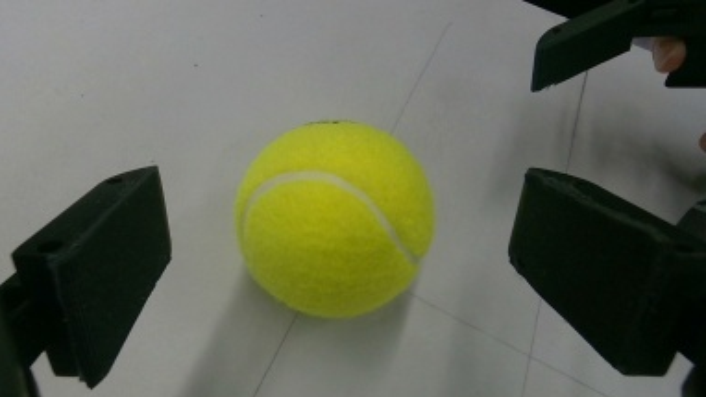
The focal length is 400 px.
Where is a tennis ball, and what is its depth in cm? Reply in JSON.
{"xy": [335, 202], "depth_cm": 10.9}
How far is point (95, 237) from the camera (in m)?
0.070
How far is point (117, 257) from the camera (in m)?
0.076
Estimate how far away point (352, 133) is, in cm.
12.2
